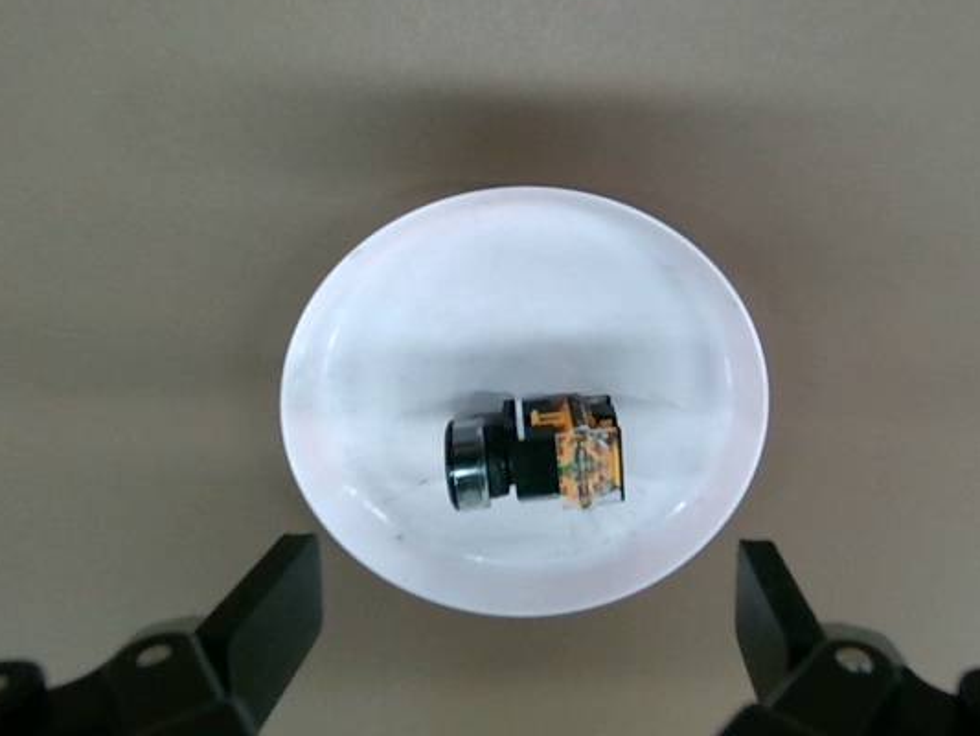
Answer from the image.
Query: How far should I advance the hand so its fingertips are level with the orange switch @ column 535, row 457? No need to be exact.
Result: approximately 10 centimetres
